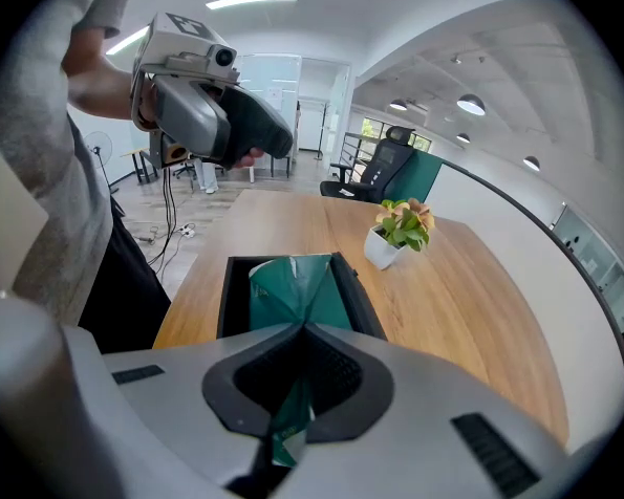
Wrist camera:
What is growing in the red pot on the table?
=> The pot is white, not red, and it holds a plant with green leaves and peach-coloured flowers.
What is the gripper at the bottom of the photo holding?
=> It is pinching a shiny green piece of thin, wrapper-like material.
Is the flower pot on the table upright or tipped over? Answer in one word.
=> Upright
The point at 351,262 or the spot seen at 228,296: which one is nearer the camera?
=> The spot seen at 228,296.
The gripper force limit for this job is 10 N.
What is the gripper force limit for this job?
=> 10 N
